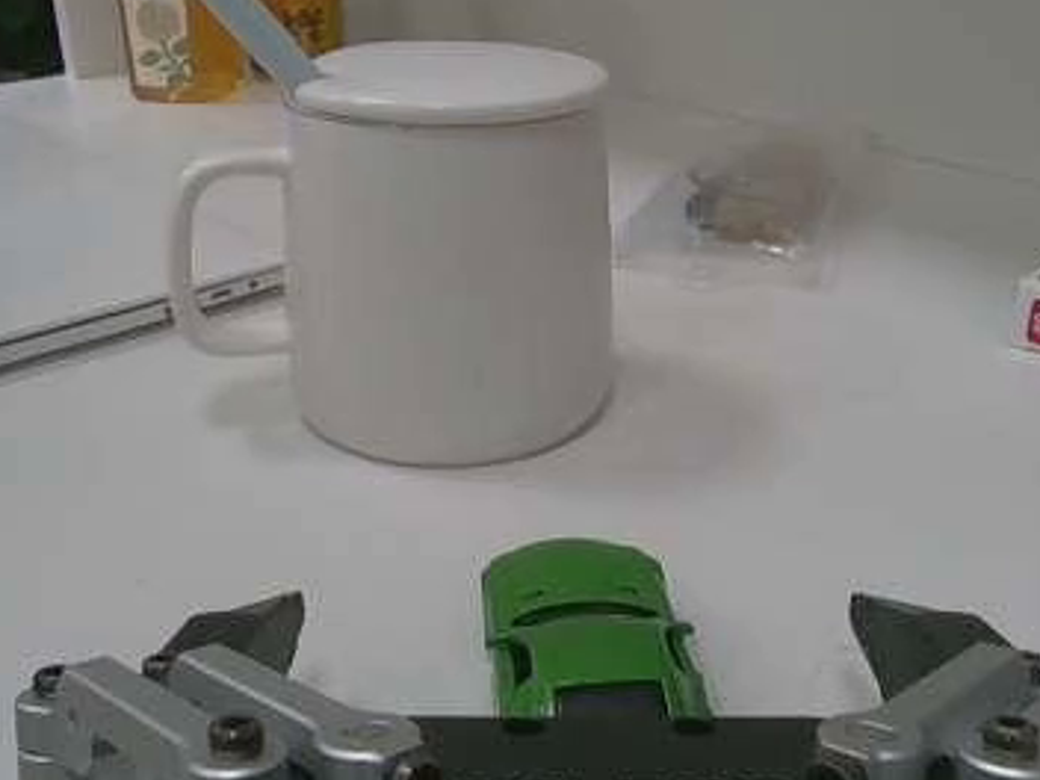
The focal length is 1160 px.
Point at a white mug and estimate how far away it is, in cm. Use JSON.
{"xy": [441, 172], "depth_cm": 27.3}
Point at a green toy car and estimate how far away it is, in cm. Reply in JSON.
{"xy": [586, 636], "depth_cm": 20.1}
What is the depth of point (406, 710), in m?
0.221
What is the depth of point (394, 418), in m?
0.298
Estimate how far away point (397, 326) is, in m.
0.288
